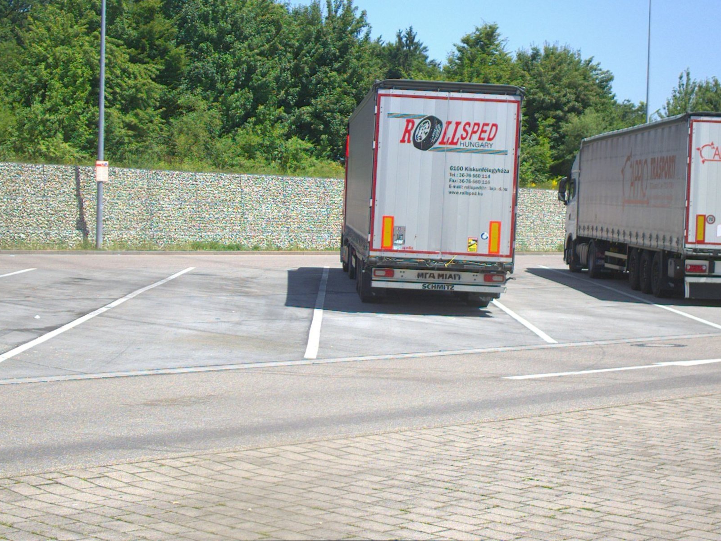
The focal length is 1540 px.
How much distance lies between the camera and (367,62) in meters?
61.6

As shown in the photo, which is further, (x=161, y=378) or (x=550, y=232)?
(x=550, y=232)

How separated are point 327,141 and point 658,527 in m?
53.3

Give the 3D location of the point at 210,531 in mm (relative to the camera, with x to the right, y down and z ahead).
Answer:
(-700, 1212, 7208)

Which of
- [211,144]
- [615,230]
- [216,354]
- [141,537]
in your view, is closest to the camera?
[141,537]

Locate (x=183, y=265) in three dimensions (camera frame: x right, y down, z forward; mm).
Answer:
(-4613, -122, 40091)

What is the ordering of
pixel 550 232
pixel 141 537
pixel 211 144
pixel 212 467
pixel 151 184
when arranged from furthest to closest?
pixel 550 232 > pixel 211 144 > pixel 151 184 > pixel 212 467 > pixel 141 537

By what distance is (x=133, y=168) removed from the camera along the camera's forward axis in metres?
49.6

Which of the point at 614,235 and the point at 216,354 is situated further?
the point at 614,235

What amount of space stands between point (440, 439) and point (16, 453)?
2834 mm

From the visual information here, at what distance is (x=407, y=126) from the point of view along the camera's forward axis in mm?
26532

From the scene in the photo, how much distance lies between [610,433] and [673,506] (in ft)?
9.06

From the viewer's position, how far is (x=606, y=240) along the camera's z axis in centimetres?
4288

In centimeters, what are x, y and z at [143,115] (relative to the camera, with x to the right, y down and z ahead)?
(-740, -527, 5257)

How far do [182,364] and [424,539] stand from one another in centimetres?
1097

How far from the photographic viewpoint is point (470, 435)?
10.6 metres

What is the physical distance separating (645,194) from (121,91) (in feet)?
70.1

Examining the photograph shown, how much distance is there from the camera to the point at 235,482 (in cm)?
858

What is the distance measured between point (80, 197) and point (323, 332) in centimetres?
2694

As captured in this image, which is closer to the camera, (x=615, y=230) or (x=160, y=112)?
(x=615, y=230)

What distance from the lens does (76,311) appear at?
24.3 meters

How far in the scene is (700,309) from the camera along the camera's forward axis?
102 feet

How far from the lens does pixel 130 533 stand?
7.14 m
